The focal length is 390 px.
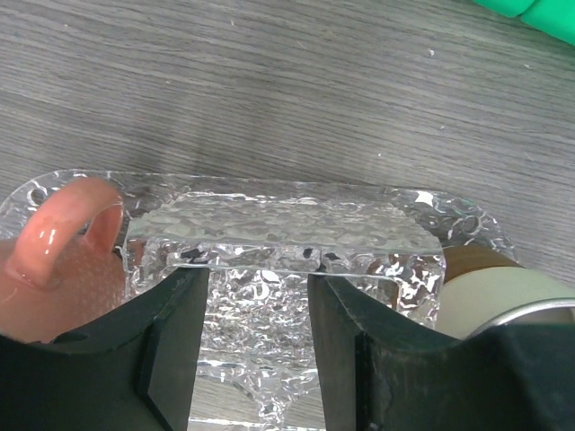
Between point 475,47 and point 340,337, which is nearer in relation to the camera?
point 340,337

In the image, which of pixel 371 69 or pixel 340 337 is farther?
pixel 371 69

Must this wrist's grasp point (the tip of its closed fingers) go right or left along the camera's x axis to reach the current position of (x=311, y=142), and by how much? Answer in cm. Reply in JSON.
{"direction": "right", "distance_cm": 2.4}

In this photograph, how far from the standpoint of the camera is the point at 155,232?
0.132 meters

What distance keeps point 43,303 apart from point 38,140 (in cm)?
11.5

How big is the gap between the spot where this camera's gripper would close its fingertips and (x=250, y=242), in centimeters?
2.3

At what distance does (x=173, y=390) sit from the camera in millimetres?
91

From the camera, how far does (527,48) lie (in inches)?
7.43

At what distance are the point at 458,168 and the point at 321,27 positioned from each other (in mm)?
97

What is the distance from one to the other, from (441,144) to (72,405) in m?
0.192

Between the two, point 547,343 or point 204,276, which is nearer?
point 547,343

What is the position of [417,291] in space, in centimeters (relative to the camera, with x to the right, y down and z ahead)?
(4.4, 2.6, 13.4)

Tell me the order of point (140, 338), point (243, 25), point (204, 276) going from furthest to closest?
1. point (243, 25)
2. point (204, 276)
3. point (140, 338)

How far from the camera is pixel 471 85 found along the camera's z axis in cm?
19.2

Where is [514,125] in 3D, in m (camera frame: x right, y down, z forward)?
(0.110, -0.044, 0.196)

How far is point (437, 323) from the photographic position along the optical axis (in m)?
0.140

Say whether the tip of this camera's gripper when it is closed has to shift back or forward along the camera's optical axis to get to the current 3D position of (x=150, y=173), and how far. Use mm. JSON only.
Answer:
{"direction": "forward", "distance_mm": 52}

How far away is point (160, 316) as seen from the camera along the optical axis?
86 millimetres

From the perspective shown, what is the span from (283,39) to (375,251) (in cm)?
11.7

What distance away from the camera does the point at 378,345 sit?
0.216 feet

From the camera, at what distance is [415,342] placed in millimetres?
71

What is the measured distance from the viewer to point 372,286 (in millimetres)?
134

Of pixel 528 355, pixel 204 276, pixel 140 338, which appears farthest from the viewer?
pixel 204 276

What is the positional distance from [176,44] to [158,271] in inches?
4.77

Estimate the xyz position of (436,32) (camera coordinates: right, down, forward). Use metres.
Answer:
(0.070, -0.086, 0.188)

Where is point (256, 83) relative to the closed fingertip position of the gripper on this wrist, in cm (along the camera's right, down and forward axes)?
(-0.3, -8.5, 4.4)

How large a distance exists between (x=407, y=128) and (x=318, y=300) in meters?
0.113
